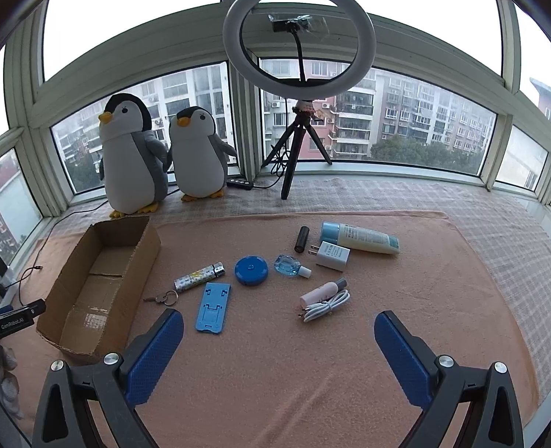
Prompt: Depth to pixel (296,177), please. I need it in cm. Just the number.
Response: 59.3

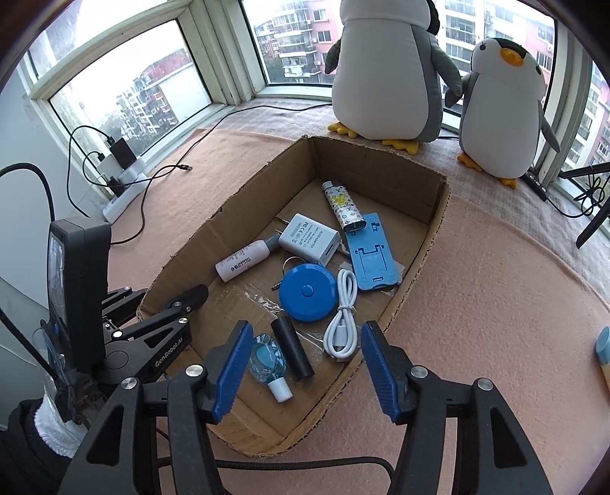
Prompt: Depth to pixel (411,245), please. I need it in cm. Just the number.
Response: 21.3

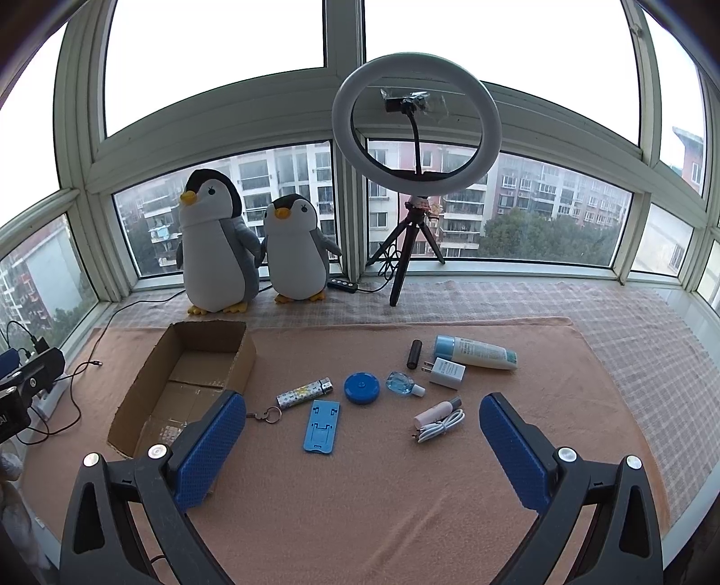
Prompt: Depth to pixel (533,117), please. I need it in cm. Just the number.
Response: 37.9

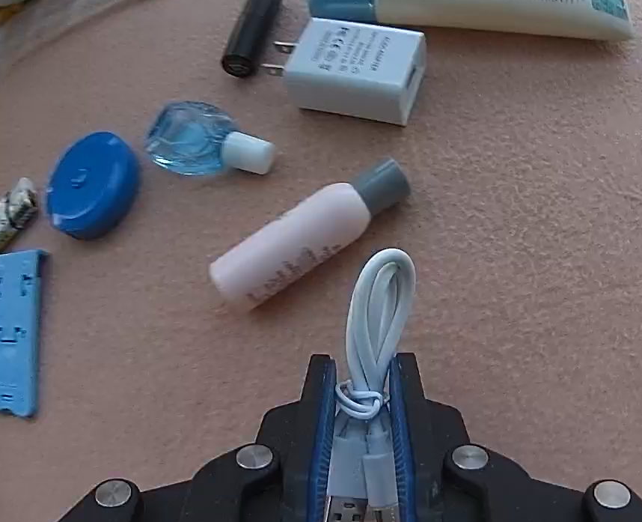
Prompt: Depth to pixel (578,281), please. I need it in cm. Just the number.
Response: 13.8

